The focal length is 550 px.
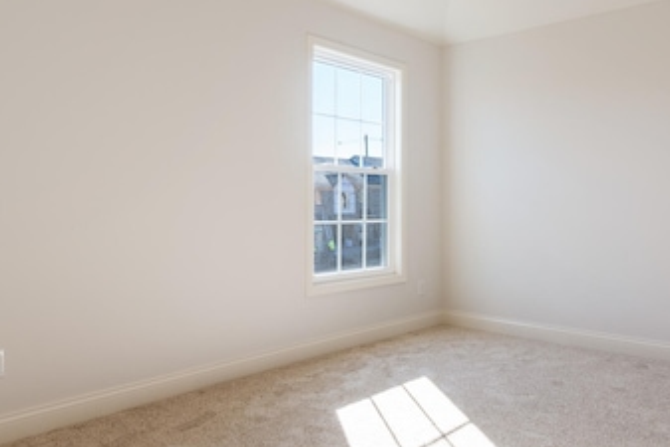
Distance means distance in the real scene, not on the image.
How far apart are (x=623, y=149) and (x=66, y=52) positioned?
10.7 ft

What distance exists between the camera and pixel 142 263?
3.14 metres

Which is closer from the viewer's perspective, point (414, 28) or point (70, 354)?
point (70, 354)

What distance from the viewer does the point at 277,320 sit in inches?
144

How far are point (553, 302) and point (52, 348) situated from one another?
3044 millimetres

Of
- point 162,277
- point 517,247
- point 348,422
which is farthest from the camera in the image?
point 517,247

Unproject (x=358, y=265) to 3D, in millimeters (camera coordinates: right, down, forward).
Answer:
(219, 306, 4241)

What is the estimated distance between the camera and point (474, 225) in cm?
444

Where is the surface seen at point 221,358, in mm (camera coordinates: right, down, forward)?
(-597, 763, 3435)

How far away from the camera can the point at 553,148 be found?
3875 millimetres

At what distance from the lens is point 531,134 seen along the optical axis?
13.1ft

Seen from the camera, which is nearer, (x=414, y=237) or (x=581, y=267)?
(x=581, y=267)

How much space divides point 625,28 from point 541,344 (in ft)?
7.60

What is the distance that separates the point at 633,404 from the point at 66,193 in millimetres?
2942

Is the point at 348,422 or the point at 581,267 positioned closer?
the point at 348,422

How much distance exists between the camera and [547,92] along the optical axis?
3894 millimetres

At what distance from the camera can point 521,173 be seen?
409 centimetres

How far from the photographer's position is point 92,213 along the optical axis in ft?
9.77

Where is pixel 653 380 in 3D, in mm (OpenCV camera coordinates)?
(1849, 919, 2957)

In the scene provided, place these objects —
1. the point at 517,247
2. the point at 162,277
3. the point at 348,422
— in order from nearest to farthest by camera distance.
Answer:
the point at 348,422, the point at 162,277, the point at 517,247

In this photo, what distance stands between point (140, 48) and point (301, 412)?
6.61 feet

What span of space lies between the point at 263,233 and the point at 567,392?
2014 millimetres

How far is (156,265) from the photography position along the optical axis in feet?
10.5
